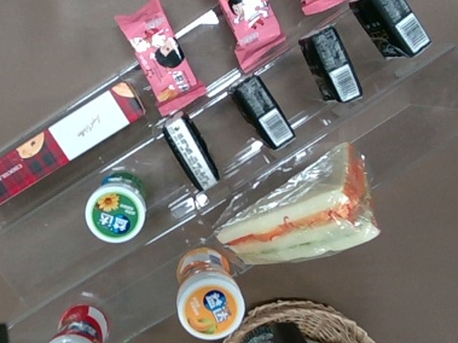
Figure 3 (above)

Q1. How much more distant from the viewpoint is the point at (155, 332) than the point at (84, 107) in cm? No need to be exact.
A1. 17

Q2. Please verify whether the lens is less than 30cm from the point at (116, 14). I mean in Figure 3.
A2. nope

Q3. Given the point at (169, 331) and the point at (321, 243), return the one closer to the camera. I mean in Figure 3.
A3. point at (321, 243)

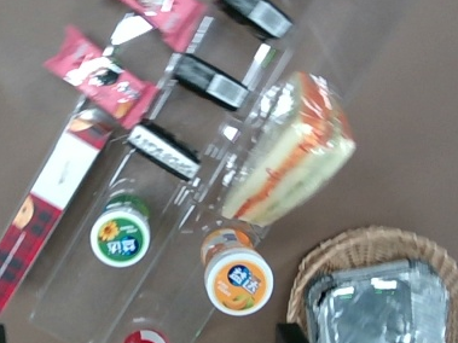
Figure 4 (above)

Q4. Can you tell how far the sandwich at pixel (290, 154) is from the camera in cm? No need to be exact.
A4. 36

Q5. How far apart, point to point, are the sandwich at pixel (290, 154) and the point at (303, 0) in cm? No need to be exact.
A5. 29

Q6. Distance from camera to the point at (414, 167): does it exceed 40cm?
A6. yep

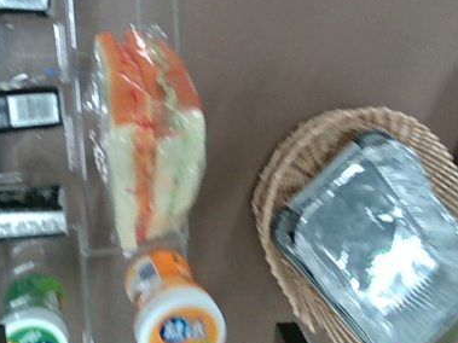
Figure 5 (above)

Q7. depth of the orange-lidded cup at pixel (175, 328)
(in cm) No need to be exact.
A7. 28

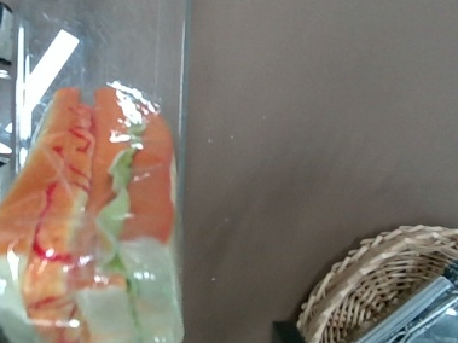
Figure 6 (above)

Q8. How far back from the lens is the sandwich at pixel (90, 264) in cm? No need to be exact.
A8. 11

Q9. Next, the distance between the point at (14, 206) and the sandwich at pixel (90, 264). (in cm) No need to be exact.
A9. 3

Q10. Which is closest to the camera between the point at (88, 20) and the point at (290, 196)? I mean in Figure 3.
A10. point at (290, 196)

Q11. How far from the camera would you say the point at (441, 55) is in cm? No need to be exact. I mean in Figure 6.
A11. 39

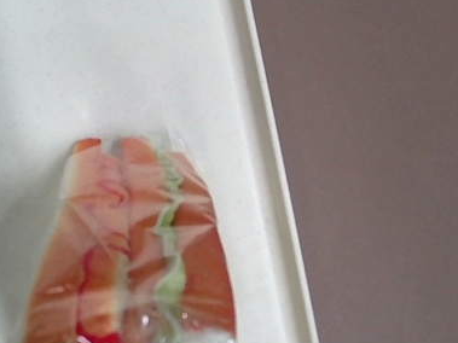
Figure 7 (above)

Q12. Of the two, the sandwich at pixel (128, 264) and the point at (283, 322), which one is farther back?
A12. point at (283, 322)

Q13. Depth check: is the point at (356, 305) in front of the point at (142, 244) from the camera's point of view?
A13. nope

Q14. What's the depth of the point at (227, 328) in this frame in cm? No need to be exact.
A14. 10

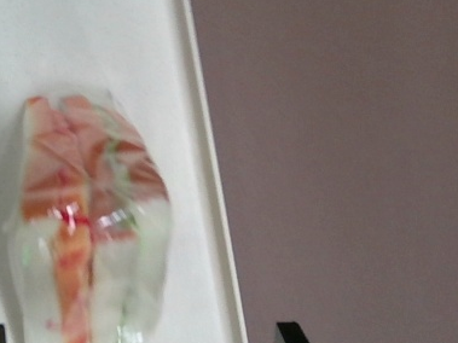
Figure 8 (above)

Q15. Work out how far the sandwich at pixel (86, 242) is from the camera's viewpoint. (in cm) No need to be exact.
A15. 17

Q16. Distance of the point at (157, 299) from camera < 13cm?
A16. nope

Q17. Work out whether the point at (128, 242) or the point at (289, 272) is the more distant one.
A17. point at (289, 272)

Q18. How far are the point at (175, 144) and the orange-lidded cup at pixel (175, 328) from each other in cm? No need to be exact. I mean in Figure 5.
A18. 12

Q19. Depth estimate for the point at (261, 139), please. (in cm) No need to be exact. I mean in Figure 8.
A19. 28

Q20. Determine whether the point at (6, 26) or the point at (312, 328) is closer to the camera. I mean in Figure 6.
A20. point at (6, 26)

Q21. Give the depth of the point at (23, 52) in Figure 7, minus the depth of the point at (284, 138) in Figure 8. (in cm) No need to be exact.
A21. -11

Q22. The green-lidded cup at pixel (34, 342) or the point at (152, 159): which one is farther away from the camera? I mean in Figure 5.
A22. green-lidded cup at pixel (34, 342)

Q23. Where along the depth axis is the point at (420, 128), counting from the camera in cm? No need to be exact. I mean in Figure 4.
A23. 62

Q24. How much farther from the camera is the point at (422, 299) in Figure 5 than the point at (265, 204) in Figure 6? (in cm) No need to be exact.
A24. 19

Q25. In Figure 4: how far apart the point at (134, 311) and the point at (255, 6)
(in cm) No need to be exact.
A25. 32

